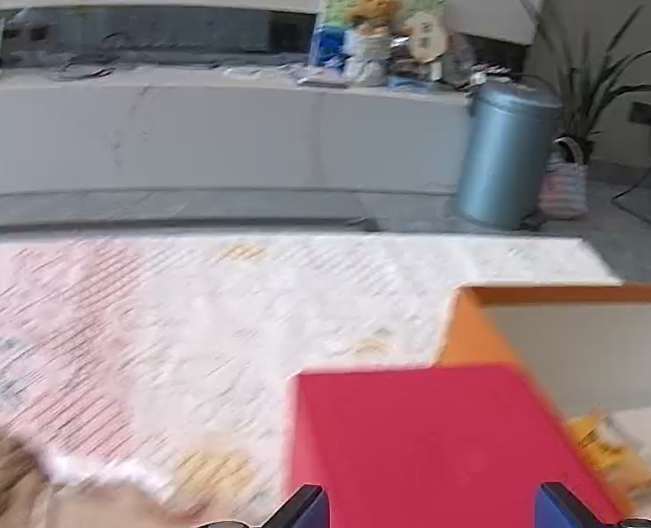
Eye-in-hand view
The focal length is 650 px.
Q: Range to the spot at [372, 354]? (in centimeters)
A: Estimated at 52.0 cm.
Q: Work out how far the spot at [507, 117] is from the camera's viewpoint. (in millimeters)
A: 1722 mm or so.
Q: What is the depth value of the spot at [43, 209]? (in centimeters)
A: It's roughly 163.0 cm from the lens.
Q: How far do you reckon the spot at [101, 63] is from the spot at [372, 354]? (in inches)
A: That's roughly 62.7 in.
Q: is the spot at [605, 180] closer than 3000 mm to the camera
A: yep
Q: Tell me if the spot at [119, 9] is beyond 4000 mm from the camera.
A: nope
